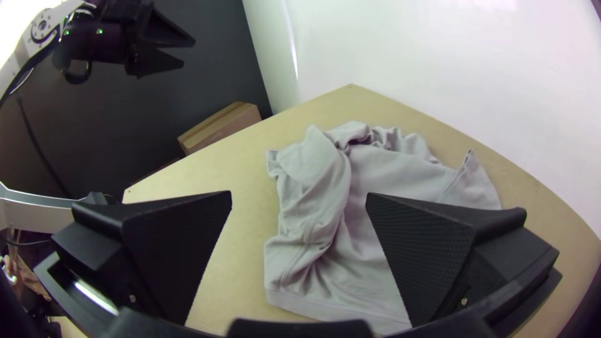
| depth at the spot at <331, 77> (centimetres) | 76.4 |
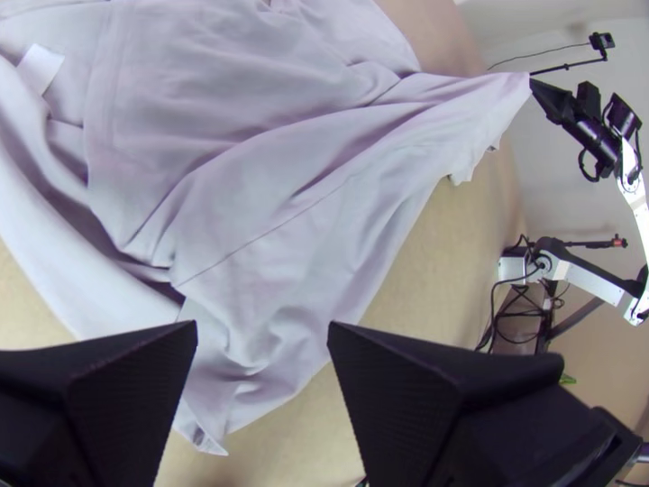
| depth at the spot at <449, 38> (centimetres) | 50.4 |
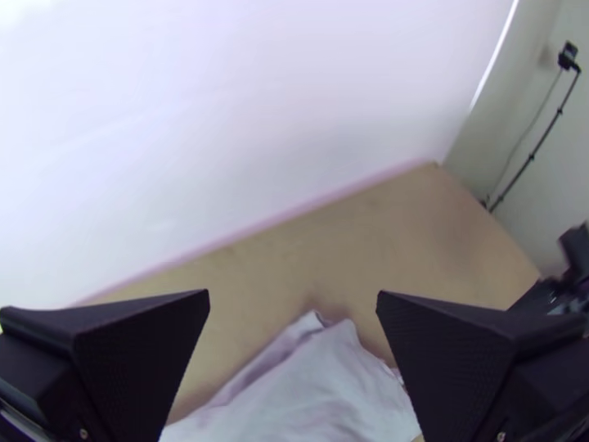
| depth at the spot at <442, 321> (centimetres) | 6.3 |
